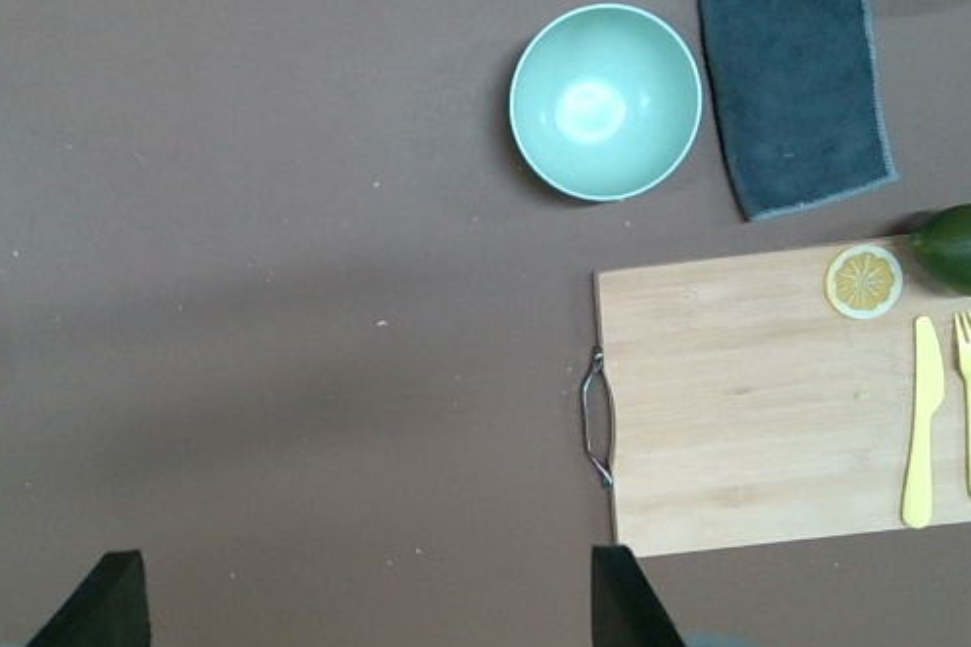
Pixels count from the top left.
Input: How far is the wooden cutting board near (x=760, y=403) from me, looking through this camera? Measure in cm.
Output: Around 59.6 centimeters.
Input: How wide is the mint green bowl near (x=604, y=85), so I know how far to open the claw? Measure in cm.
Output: Somewhere near 13.2 centimeters.
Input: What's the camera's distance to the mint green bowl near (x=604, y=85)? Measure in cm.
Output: Roughly 55.9 centimeters.
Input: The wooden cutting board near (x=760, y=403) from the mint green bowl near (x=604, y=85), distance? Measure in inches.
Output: Somewhere around 11.0 inches.
